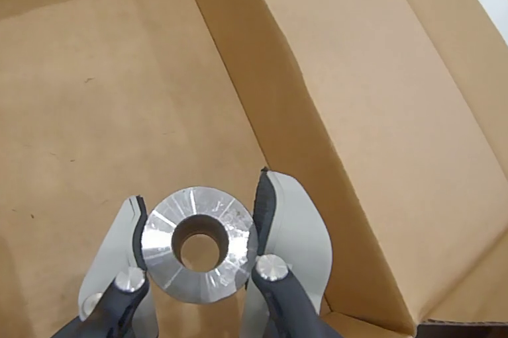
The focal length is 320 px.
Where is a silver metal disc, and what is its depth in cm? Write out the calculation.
Position in the image: (210, 211)
Edge pixels: (146, 262), (254, 227)
Apparent span = √((254 - 146)² + (262 - 227)²) = 114 px
True span ≈ 3.9 cm
Distance = focal length · true span / apparent span = 320 · 3.9 / 114 = 10.9 cm
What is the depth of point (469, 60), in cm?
26.6
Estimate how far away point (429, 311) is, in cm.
13.9
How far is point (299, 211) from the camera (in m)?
0.103
